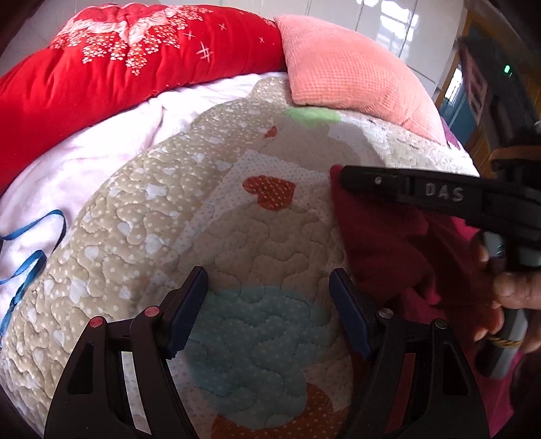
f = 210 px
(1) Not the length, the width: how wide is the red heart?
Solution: ~4.3 cm
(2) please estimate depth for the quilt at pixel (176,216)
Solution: ~14.2 cm
